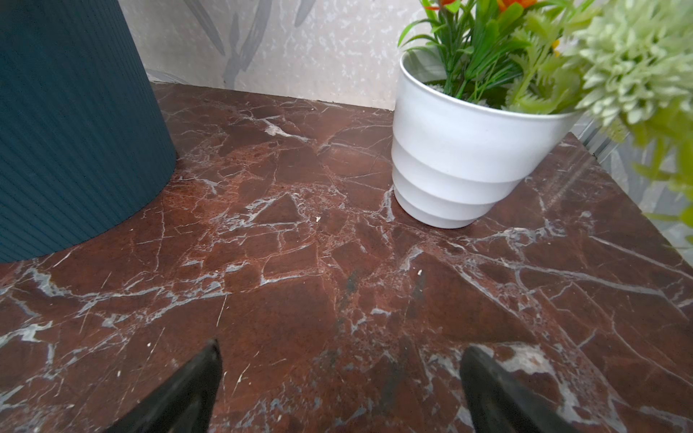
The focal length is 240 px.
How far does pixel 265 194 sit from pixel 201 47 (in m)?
0.321

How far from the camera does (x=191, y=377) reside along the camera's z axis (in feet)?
0.248

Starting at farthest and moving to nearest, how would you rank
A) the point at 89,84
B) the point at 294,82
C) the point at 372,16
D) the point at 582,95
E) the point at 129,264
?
the point at 294,82 → the point at 372,16 → the point at 129,264 → the point at 89,84 → the point at 582,95

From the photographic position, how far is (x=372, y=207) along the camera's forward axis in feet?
0.817

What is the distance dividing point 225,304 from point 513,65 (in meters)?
0.253

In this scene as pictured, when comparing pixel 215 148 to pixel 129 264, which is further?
pixel 215 148

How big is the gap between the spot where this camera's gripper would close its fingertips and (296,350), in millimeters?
79

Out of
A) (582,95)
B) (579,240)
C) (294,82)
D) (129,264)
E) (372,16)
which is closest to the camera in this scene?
(582,95)

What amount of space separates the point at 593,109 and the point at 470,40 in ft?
0.293

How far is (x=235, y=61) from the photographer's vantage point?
16.03 inches

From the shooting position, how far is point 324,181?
0.890 ft

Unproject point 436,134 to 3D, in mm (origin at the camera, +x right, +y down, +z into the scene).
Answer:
(66, -53, 163)

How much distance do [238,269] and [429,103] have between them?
0.181 m

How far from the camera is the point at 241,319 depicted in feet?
0.567

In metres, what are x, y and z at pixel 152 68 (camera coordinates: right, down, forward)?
(-0.336, -0.255, 0.440)

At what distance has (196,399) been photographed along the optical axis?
7.8cm

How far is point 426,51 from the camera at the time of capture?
0.629 ft

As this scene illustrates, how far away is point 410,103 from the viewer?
0.561ft

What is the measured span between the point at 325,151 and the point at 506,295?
23.4 centimetres

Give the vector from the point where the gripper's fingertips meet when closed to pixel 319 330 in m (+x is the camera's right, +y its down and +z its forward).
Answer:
(-0.012, 0.023, 0.076)

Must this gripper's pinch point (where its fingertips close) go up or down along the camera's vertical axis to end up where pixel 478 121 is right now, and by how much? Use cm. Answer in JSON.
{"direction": "up", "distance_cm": 10.5}

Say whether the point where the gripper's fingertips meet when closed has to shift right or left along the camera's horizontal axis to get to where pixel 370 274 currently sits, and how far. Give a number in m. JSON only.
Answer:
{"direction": "right", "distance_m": 0.028}

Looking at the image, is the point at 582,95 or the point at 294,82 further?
the point at 294,82

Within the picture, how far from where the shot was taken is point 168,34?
0.399m

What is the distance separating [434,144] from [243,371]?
18.7cm

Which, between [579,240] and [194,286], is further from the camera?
[579,240]

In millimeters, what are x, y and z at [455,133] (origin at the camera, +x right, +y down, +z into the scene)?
(75, -51, 155)
